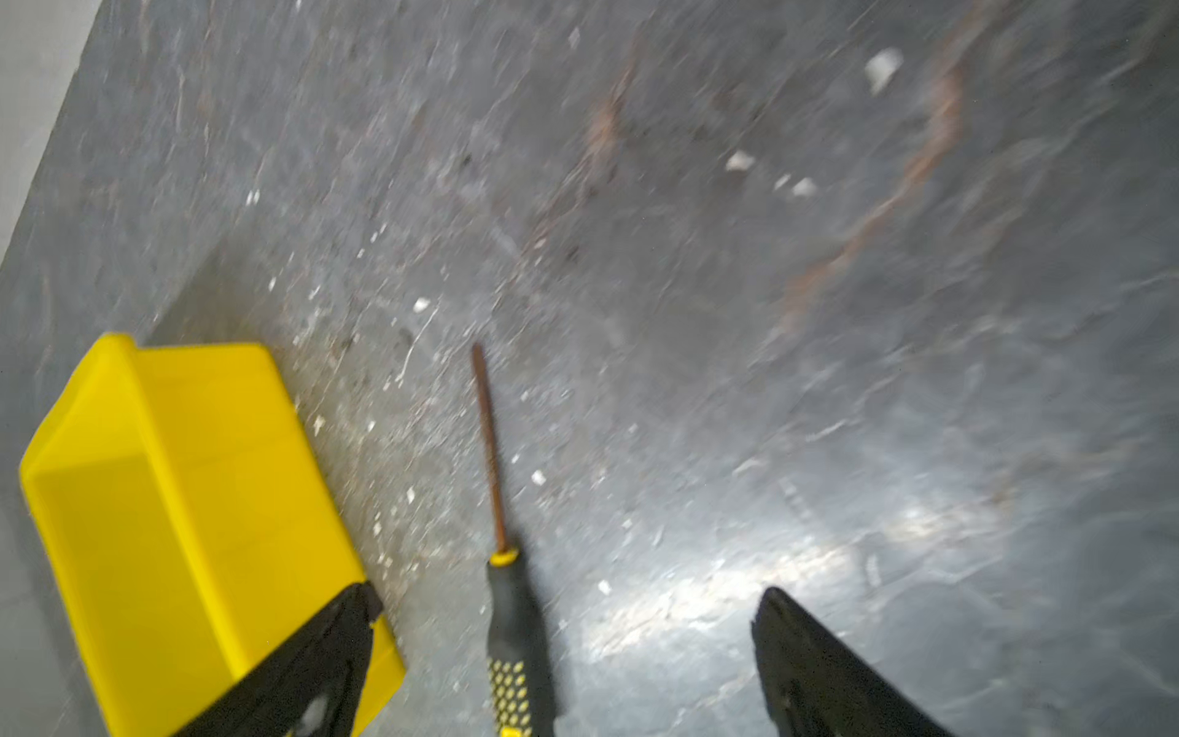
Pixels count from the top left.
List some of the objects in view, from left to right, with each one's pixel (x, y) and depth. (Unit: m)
- yellow plastic bin: [180, 505], 0.197 m
- black and yellow screwdriver: [523, 694], 0.192 m

